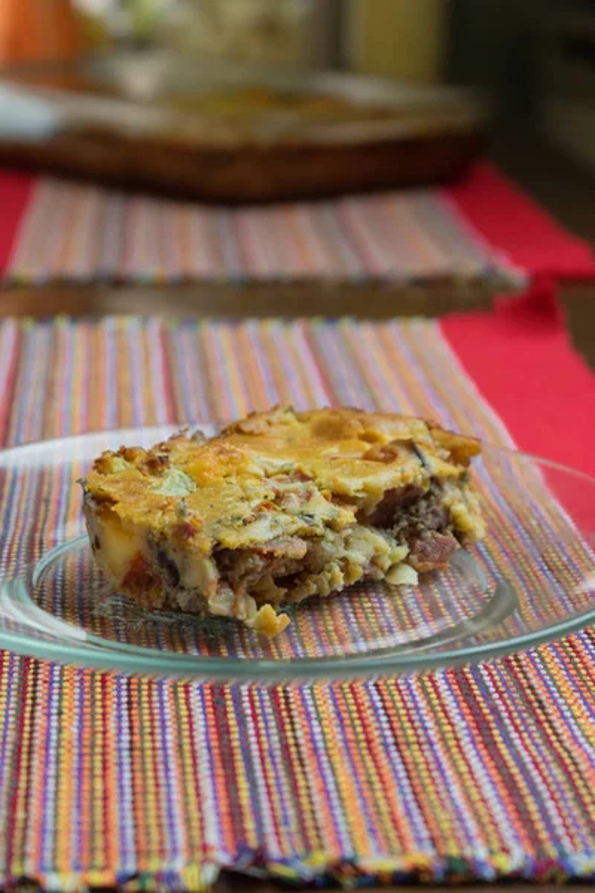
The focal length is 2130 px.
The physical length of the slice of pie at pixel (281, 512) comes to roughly 115mm.
